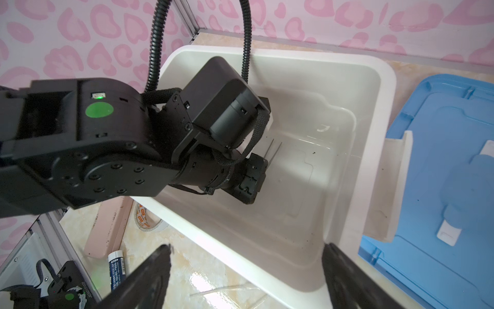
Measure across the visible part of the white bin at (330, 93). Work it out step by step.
True size ≈ 24.2 cm
Edges: (225, 262), (371, 56)
Size in the image = sqrt((371 - 225)^2 + (262 - 56)^2) = 252 px
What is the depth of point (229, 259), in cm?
15.4
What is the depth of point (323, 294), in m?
0.125
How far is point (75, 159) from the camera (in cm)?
9.7
